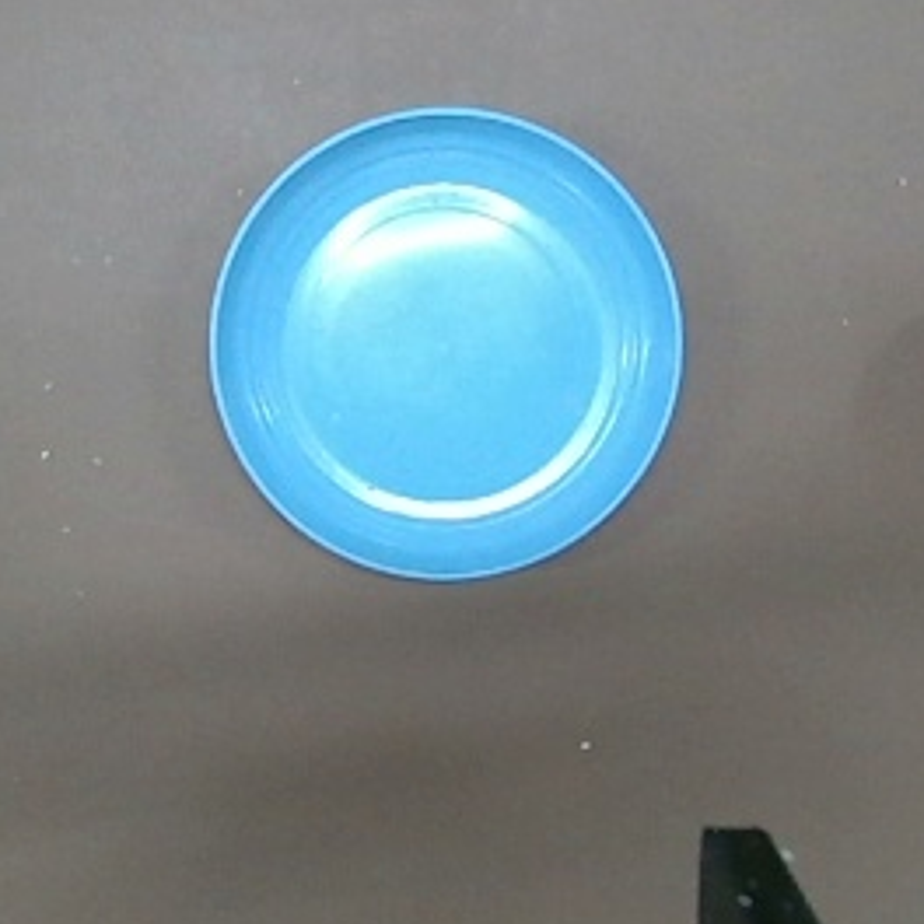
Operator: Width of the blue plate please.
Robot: The width across the blue plate works out to 0.199 m.
